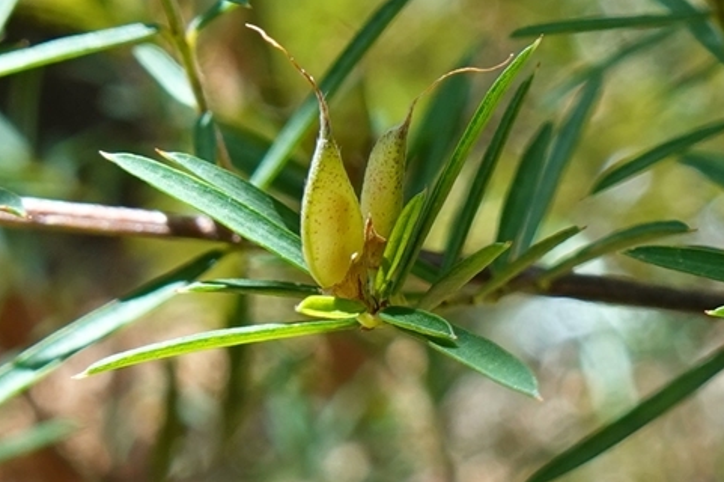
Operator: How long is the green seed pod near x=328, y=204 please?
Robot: 0.016 metres
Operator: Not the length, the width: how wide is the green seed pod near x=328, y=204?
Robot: 0.003 metres
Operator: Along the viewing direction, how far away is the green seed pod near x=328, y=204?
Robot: 0.105 metres
